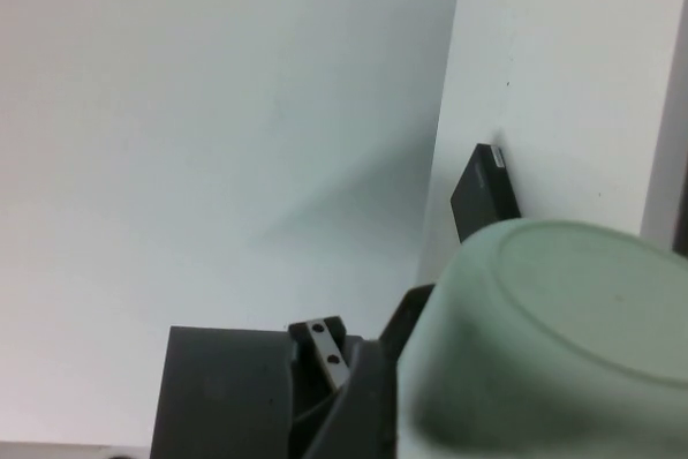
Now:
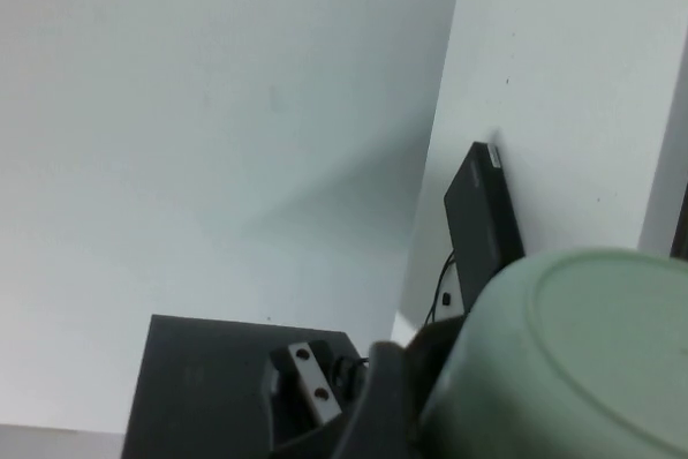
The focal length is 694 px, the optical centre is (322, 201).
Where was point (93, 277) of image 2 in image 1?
[111, 293]
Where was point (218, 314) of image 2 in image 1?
[234, 324]
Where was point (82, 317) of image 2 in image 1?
[101, 333]
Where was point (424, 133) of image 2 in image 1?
[429, 138]
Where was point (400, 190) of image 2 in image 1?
[408, 195]
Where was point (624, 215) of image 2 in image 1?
[624, 207]
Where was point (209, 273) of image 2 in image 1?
[223, 285]
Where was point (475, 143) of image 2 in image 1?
[478, 145]
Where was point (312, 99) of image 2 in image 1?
[318, 110]
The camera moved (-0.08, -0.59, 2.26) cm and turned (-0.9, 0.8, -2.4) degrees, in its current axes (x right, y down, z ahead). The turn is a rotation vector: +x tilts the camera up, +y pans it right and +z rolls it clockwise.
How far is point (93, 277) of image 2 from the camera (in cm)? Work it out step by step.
Same point in image 1: (111, 293)
Lens distortion: small
Without the rotation = (111, 293) rotated by (0.9, -0.8, 2.4) degrees = (97, 273)
Shift in x = 97 - 93 = 4 px, too small to triangulate
Depth ≈ 125.2 cm
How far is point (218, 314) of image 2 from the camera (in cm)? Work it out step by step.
Same point in image 1: (234, 324)
Lens distortion: small
Without the rotation = (234, 324) rotated by (0.9, -0.8, 2.4) degrees = (220, 309)
Shift in y = 309 - 314 = -5 px, too small to triangulate
Depth ≈ 131.6 cm
